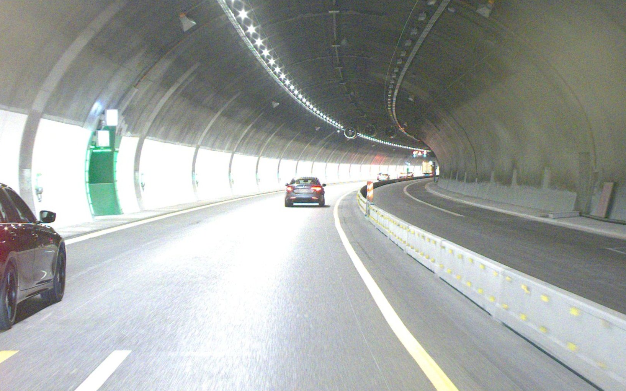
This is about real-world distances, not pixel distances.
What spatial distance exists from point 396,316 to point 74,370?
4.92 m

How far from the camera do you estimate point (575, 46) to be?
131 feet

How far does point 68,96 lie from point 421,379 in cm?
2693

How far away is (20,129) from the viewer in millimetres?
31590

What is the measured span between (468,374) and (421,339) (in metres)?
2.07

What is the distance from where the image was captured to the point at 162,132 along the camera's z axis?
184ft

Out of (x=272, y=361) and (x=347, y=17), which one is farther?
(x=347, y=17)

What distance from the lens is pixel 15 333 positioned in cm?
1237

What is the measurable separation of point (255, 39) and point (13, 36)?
1122 inches

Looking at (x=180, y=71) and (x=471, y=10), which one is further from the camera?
(x=180, y=71)

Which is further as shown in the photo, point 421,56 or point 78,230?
point 421,56

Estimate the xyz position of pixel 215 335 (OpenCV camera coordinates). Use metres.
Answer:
(-0.92, 1.32, 12.44)

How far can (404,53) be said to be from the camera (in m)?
68.9

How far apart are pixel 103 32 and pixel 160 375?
992 inches

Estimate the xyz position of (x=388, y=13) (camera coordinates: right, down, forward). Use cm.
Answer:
(312, -751, 5441)

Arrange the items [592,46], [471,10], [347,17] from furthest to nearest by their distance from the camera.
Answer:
[347,17], [471,10], [592,46]

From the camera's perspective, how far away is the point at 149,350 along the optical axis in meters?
11.3

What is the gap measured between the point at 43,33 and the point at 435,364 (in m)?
20.3

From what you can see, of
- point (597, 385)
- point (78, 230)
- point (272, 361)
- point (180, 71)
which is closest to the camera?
point (597, 385)

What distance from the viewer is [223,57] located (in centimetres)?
5474

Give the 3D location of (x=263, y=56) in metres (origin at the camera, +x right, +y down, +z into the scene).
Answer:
(-2.37, -6.64, 62.91)

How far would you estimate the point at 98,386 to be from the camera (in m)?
9.37

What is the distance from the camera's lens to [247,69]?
211ft
